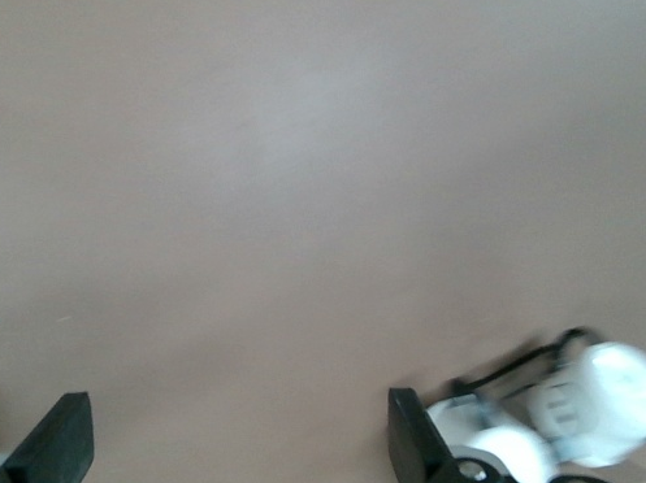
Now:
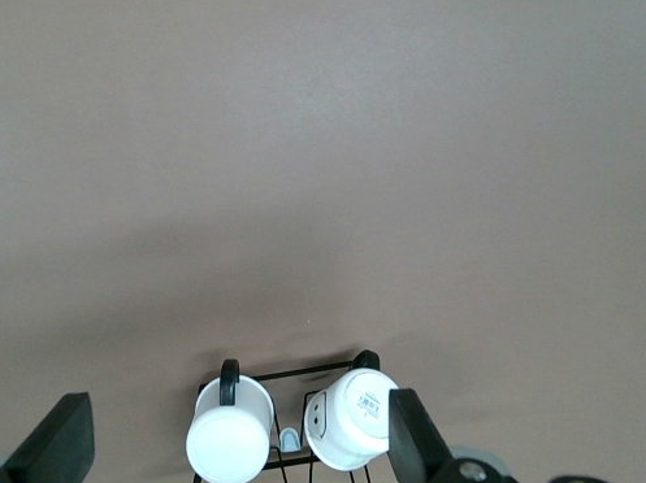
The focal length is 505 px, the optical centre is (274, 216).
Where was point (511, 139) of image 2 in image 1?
[630, 81]
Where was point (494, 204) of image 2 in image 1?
[630, 149]
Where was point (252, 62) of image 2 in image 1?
[373, 56]
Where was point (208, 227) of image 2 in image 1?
[365, 244]
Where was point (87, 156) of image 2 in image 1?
[216, 197]
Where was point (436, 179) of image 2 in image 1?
[573, 137]
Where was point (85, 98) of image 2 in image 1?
[200, 131]
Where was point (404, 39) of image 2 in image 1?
[512, 3]
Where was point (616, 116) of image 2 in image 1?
out of view
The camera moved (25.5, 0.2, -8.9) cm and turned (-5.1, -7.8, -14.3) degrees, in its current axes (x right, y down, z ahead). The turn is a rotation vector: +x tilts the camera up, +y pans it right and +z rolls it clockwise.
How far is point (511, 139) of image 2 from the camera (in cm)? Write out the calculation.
Match in image 1: (630, 81)
Lens distortion: small
Corrected for the turn = (630, 81) rotated by (5.1, 7.8, 14.3) degrees = (787, 128)
Disparity in x = 787 − 511 = 276 px
Pixels from centre = 787 − 274 = 513 px
Depth = (focal length × move right − pixels from centre × move ahead) ÷ disparity = (505 × 25.5 − 513 × (-8.9)) ÷ 276 = (12877.5 − (-4565.7)) ÷ 276 = 17443.2 ÷ 276 = 63.2 cm
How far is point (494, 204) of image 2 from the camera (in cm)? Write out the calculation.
Match in image 1: (630, 149)
Lens distortion: small
Corrected for the turn = (630, 149) rotated by (5.1, 7.8, 14.3) degrees = (760, 204)
Disparity in x = 760 − 494 = 266 px
Pixels from centre = 760 − 274 = 486 px
Depth = (focal length × move right − pixels from centre × move ahead) ÷ disparity = (505 × 25.5 − 486 × (-8.9)) ÷ 266 = (12877.5 − (-4325.4)) ÷ 266 = 17202.9 ÷ 266 = 64.7 cm
